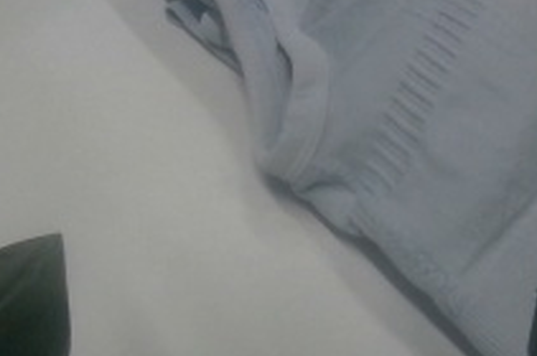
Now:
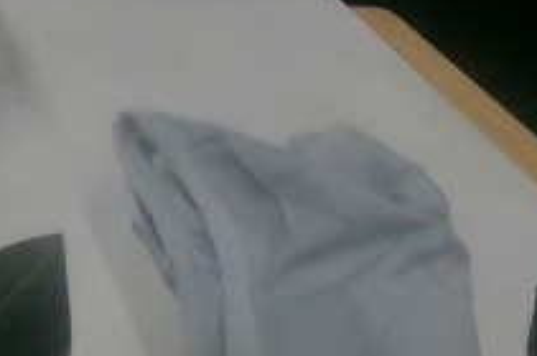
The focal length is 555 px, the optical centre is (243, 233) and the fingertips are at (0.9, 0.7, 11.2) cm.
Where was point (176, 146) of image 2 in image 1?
out of view
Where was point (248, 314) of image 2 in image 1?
[302, 37]
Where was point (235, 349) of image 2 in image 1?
[298, 56]
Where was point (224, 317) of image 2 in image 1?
[279, 40]
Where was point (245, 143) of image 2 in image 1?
out of view
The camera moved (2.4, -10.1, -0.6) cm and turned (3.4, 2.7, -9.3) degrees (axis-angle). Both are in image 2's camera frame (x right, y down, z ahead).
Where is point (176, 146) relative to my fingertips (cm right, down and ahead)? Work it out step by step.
Same point in image 1: out of view, so can't triangulate
Estimated depth: about 31.2 cm
Right of the camera = (x - centre x) * depth / focal length = (176 - 243) * 31.2 / 555 = -3.8 cm
Down from the camera = (y - centre y) * depth / focal length = (146 - 233) * 31.2 / 555 = -4.9 cm
From the fingertips = (right, down, depth) - fingertips = (-3.8, -4.9, 31.2) - (0.9, 0.7, 11.2) = (-4.7, -5.6, 20.0) cm
Between the fingers? no
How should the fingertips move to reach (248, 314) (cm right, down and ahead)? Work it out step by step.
Same point in image 1: (302, 37)
Lens distortion: small
Without the rotation = (302, 37) rotated by (-3.4, -2.7, 9.3) degrees = (302, 84)
Disparity in y = 84 - 314 = -230 px
Pixels from centre = 84 - 233 = -149 px
Depth = (focal length * move down - pixels from centre * move ahead) / disparity = (555 * (-10.1) - (-149) * (-0.6)) / (-230) = (-5605.5 - 89.4) / (-230) = -5694.9 / (-230) = 24.8 cm
Right of the camera = (x - centre x) * depth / focal length = (248 - 243) * 24.8 / 555 = 0.2 cm
Down from the camera = (y - centre y) * depth / focal length = (314 - 233) * 24.8 / 555 = 3.6 cm
From the fingertips = (right, down, depth) - fingertips = (0.2, 3.6, 24.8) - (0.9, 0.7, 11.2) = (-0.7, 2.9, 13.6) cm
Between the fingers? no
